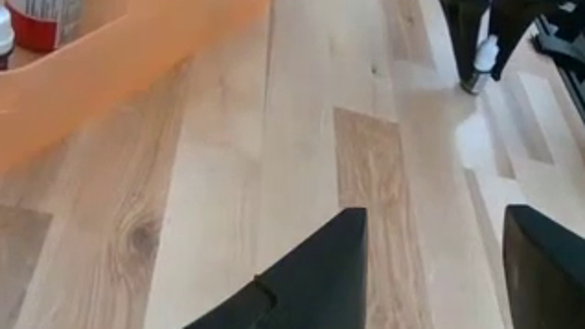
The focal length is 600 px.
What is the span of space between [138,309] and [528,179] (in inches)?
10.78

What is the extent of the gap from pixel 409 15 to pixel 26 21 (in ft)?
0.979

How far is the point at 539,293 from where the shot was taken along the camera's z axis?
8.2 cm

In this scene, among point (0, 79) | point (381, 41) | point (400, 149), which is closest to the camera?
point (0, 79)

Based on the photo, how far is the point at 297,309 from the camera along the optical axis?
6.9 centimetres

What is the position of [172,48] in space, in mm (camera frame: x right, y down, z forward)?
(-64, -63, 335)

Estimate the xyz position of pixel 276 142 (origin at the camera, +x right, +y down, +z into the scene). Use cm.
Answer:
(-0.8, -1.3, 34.4)

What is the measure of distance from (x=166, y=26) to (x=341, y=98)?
12.9 centimetres

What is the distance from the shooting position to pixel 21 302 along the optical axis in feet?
0.802

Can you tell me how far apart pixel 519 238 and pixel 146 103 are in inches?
10.61

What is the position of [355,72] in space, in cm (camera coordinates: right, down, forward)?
(4.5, -6.5, 41.5)

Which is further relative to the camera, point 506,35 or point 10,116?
point 506,35

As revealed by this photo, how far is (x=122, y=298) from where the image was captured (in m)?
0.258

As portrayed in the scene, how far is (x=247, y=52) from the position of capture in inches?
15.27

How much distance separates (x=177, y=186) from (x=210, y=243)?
34 mm

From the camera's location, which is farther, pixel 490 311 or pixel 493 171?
pixel 493 171

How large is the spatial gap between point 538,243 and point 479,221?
0.285 m

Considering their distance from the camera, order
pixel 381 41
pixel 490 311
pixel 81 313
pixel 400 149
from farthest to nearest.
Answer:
pixel 381 41
pixel 400 149
pixel 490 311
pixel 81 313

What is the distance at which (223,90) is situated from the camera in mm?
357

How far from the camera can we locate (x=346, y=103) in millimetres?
388

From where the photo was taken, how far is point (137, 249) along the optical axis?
0.898ft

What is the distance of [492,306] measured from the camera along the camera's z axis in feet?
1.036

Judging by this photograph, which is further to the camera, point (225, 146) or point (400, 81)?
point (400, 81)
